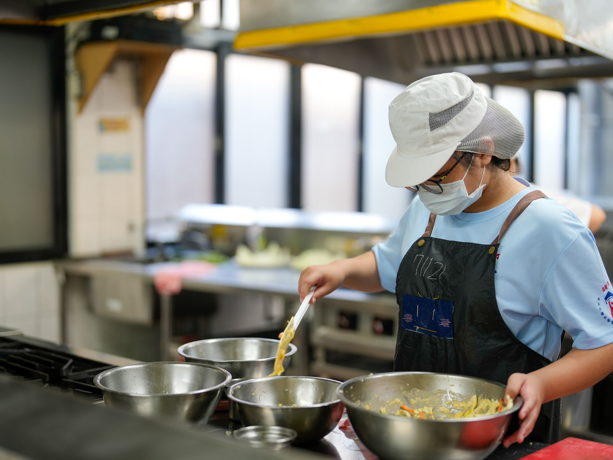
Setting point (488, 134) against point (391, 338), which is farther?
point (391, 338)

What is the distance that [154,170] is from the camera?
4901 millimetres

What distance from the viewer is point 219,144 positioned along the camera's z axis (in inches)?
206

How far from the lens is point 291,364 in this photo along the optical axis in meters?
3.56

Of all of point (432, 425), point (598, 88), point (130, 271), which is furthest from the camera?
point (598, 88)

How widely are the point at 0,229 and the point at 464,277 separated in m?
3.16

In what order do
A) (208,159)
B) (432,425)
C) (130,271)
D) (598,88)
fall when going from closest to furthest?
(432,425), (130,271), (208,159), (598,88)

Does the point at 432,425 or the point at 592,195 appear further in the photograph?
the point at 592,195

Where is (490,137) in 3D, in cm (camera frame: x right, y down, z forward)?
(42, -21, 154)

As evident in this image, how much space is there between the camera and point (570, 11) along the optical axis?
2.12 metres

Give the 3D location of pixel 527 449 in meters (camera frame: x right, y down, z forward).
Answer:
(0.45, 0.45, 1.36)

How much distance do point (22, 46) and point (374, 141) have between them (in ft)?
11.9

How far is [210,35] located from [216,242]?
1.47 m

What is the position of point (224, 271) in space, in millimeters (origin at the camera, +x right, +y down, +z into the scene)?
(-495, 251, 4092)

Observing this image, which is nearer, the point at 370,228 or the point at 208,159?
the point at 370,228

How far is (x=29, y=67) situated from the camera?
3.98 metres

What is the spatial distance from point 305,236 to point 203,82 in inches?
62.0

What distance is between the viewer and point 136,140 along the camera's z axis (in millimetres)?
4523

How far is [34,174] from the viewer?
4048 millimetres

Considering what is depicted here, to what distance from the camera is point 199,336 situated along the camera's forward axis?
410cm

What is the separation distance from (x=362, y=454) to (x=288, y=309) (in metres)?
2.40

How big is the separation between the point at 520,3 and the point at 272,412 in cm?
132

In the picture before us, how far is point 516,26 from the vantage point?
2945 mm
